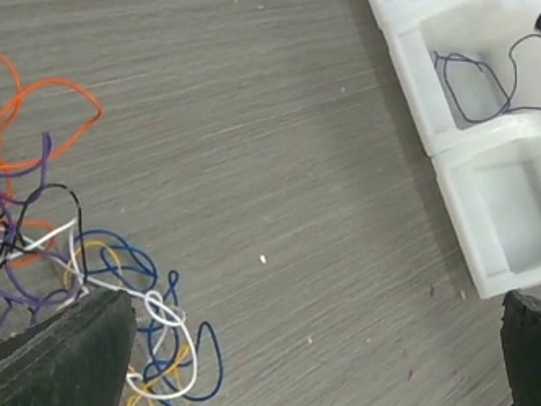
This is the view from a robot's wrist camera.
Is it point (x=307, y=5) or point (x=408, y=349) that's farther from the camera? Answer: point (x=307, y=5)
Is it point (x=47, y=380) or point (x=353, y=43) that's farther from the camera? Answer: point (x=353, y=43)
Is it point (x=119, y=374) or point (x=112, y=215) that's farther from the camera? Answer: point (x=112, y=215)
What distance is point (x=288, y=280) from the camera at? Answer: around 16.8 in
